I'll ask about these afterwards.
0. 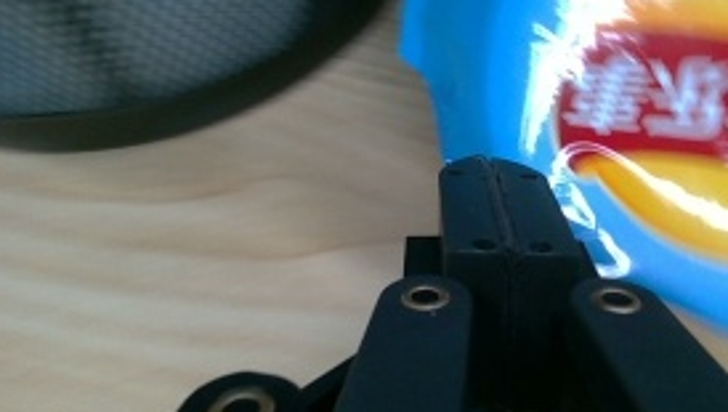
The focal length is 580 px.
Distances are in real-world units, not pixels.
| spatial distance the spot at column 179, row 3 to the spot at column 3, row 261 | 8.2 cm |
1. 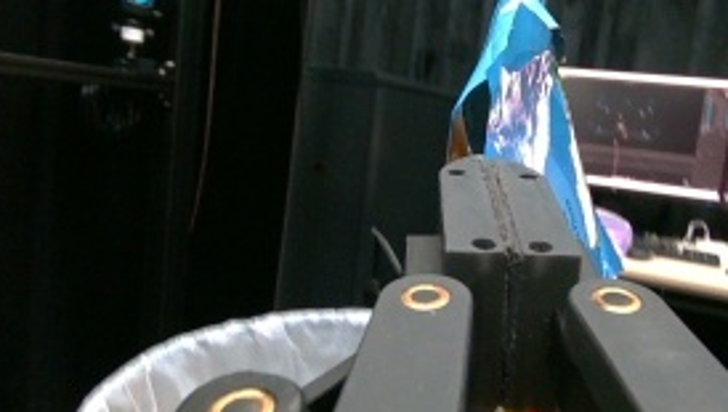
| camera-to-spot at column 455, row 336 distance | 6.6 cm |
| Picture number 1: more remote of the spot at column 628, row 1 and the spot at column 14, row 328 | the spot at column 628, row 1 |
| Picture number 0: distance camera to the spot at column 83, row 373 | 14.6 cm |
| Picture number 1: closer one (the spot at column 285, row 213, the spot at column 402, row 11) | the spot at column 285, row 213 |
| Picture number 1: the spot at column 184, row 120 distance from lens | 147.3 cm |
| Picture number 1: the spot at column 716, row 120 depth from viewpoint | 151.1 cm |
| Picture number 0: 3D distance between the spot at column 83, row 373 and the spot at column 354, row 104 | 10.1 cm |
